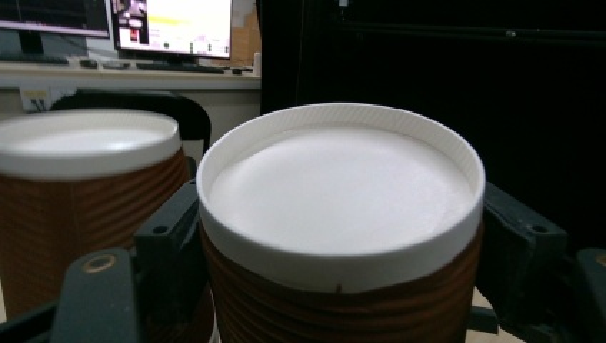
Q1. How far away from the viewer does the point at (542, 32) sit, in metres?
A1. 0.849

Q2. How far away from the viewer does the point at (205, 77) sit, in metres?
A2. 1.561

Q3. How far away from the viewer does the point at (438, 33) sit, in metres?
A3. 1.053

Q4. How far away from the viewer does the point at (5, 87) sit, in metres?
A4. 1.109

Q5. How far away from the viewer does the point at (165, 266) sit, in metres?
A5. 0.069

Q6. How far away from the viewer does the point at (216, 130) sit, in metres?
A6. 1.711

